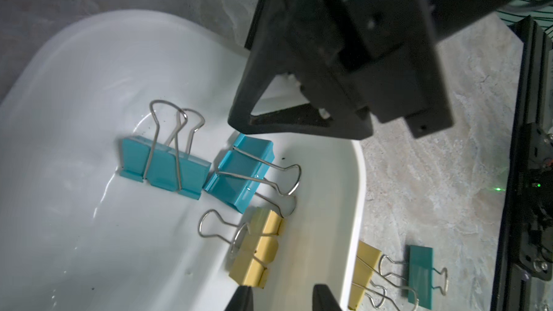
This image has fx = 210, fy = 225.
Does aligning the hand with the yellow clip involve moving right? Answer yes or no.
=> No.
Along the gripper's forward direction, how far do the fingertips have left to the yellow clip? Give it in cm. Roughly is fine. Just the number.
=> 5
